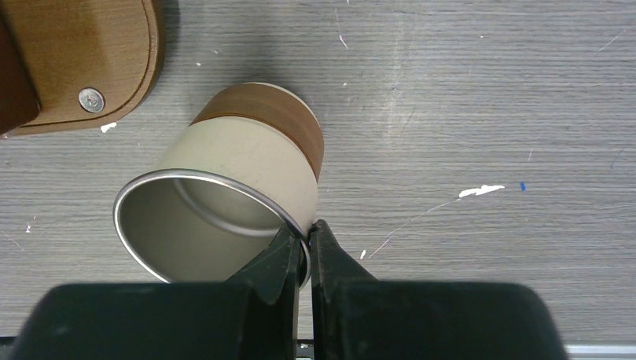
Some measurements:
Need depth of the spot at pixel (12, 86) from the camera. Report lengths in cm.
14.6 centimetres
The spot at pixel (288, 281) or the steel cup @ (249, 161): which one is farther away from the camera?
the steel cup @ (249, 161)
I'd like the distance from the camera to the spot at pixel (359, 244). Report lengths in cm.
24.4 centimetres
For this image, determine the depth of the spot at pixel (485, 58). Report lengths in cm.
18.5 centimetres
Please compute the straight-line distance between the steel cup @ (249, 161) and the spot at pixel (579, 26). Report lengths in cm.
18.5 centimetres
